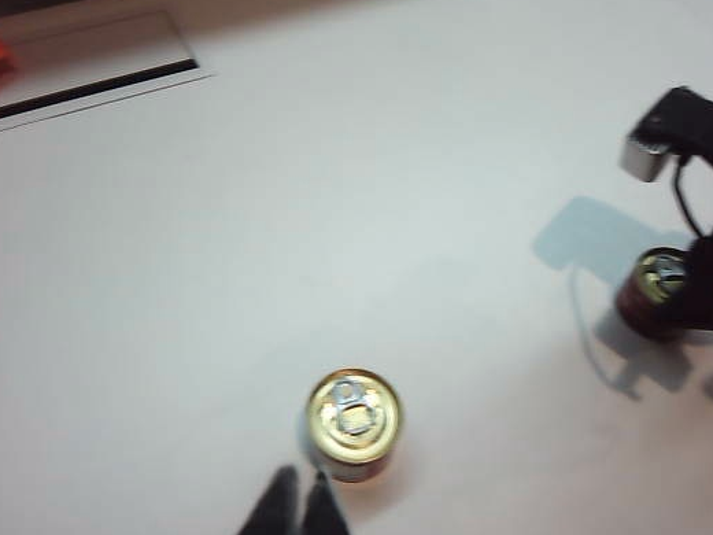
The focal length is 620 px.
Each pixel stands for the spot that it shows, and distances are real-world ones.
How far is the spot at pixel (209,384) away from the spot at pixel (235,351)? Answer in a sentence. I get 2.6cm.
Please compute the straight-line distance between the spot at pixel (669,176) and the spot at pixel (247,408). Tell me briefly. Best guess: 39.5cm.
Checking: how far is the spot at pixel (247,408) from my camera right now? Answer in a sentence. I'd say 38.7cm.
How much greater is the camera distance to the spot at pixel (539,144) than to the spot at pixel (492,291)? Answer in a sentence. The spot at pixel (539,144) sits 9.0cm further back.
